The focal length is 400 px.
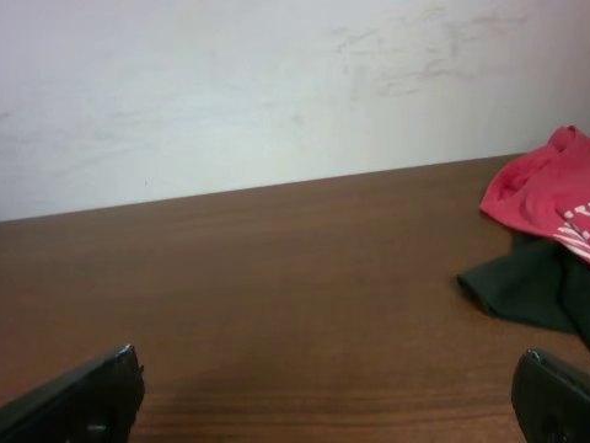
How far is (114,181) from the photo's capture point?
683mm

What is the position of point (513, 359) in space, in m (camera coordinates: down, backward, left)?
(0.101, -0.278, -0.159)

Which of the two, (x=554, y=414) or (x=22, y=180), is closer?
(x=554, y=414)

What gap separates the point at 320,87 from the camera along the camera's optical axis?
567 millimetres

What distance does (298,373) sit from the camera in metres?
0.313

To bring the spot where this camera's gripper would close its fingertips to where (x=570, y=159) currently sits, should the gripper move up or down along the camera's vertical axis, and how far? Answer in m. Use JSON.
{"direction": "up", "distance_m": 0.107}

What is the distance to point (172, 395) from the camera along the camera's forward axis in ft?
1.056

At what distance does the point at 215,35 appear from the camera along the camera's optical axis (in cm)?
55.0

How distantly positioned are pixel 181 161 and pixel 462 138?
1.436ft

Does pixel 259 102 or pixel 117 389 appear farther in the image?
pixel 259 102

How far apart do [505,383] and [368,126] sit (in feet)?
1.348

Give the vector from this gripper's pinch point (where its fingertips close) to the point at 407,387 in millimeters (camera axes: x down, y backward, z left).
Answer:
(84, -185, -73)

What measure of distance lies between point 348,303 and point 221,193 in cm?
36.4

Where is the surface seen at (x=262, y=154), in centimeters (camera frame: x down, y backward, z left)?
(-10.4, -62.8, 4.9)

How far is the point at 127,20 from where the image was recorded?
0.556 metres

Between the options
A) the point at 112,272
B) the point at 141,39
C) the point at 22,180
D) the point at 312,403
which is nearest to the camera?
the point at 312,403

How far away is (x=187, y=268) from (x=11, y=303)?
0.215 meters

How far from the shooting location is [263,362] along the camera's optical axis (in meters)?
0.331

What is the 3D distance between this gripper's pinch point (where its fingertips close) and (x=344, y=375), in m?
0.224

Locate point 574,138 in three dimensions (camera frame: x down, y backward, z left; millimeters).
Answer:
(-103, -465, -348)

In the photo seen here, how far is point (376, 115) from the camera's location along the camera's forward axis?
1.887ft

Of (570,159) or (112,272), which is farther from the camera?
(112,272)

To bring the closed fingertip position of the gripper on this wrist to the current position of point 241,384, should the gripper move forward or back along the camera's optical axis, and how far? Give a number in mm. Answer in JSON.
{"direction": "forward", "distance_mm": 222}

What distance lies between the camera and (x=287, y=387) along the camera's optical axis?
0.997 ft

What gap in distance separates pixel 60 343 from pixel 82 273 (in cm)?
13.6

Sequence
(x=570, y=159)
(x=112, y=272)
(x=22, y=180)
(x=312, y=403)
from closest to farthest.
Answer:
(x=312, y=403) < (x=570, y=159) < (x=112, y=272) < (x=22, y=180)

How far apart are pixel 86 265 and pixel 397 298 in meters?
0.413
